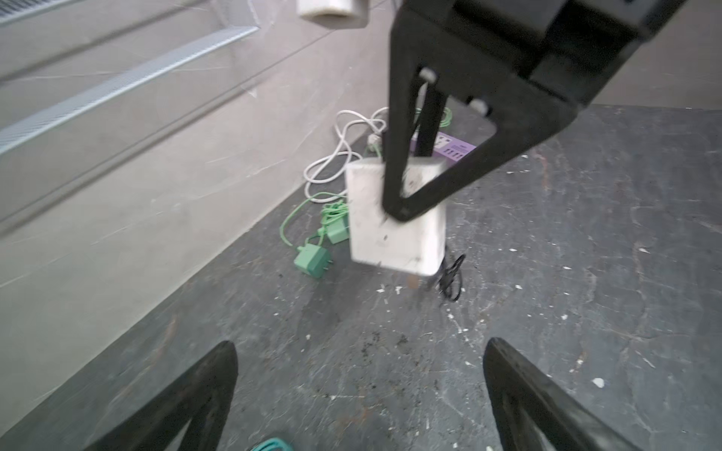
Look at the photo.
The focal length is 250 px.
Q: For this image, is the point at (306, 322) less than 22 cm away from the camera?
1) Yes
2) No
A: 2
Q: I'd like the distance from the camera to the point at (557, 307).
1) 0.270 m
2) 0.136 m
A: 1
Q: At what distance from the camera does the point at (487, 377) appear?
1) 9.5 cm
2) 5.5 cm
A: 1
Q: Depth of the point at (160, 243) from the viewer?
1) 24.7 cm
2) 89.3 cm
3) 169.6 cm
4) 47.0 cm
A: 4
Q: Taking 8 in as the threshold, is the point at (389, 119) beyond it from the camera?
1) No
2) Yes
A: 1
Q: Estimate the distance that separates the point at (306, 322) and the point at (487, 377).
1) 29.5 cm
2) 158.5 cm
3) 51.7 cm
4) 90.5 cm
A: 1
